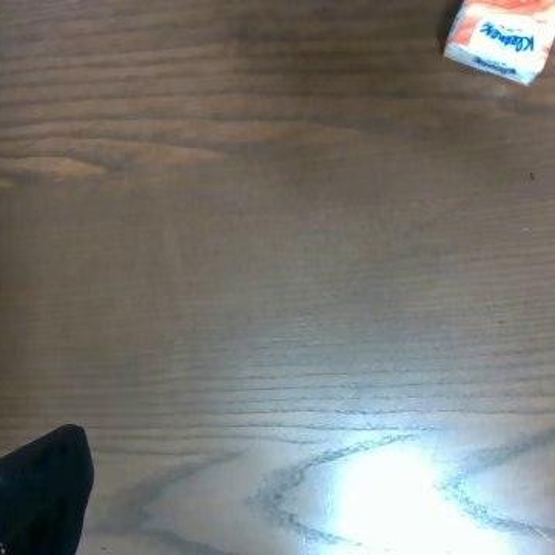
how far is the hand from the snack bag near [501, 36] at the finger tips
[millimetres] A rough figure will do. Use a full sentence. Measured from the fingertips, the snack bag near [501, 36] is 255mm away.
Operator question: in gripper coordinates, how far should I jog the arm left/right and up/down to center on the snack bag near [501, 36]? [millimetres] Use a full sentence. The in-plane displacement from the gripper axis to the snack bag near [501, 36] amounts to 94mm to the right and 72mm up.
